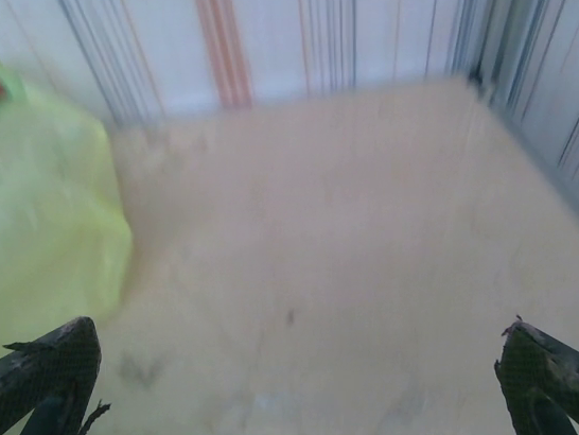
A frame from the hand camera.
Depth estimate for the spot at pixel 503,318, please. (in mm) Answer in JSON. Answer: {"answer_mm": 260}
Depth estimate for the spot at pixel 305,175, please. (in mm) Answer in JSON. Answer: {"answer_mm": 366}
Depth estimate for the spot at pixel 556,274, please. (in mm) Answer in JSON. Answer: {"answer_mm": 276}
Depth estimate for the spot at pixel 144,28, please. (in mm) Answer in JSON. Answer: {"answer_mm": 414}
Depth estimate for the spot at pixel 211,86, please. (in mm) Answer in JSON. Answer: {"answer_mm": 467}
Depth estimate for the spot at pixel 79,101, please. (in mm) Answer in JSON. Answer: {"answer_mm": 462}
